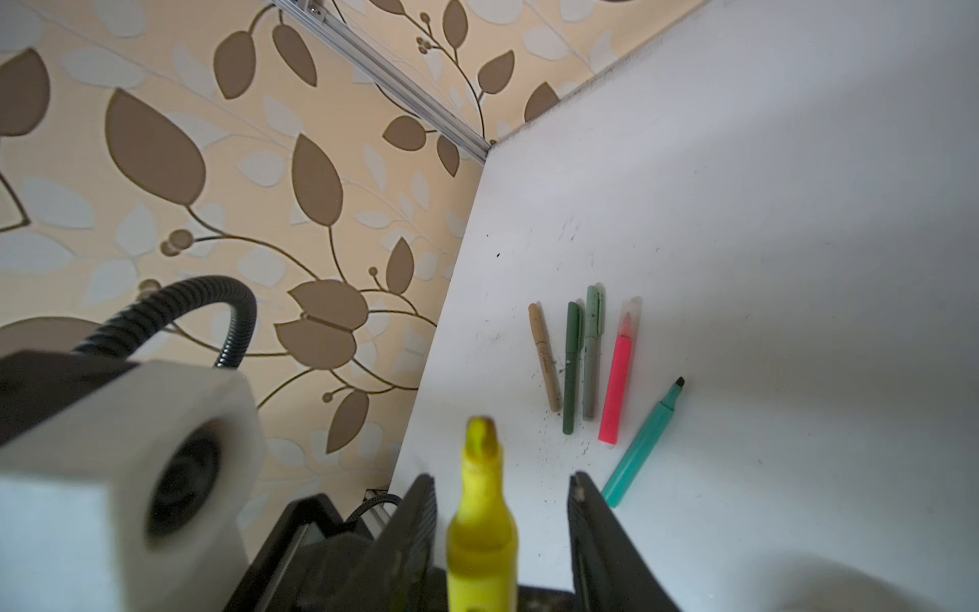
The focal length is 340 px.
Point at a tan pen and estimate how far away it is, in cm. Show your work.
Location: (538, 332)
Opposite edges: (532, 303), (557, 411)
Span in pixels = sqrt((557 - 532)^2 + (411 - 303)^2) = 111 px
Physical span: about 13.7 cm
Distance = focal length * physical span / span in pixels = 340 * 13.7 / 111 = 42.0 cm
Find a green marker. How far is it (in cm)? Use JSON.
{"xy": [593, 304], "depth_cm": 37.9}
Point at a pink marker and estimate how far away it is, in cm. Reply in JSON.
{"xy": [630, 309], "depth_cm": 35.2}
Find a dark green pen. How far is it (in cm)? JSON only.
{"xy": [572, 336], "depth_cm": 38.5}
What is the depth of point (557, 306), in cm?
43.7
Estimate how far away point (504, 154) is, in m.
0.716
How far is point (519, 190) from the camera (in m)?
0.611
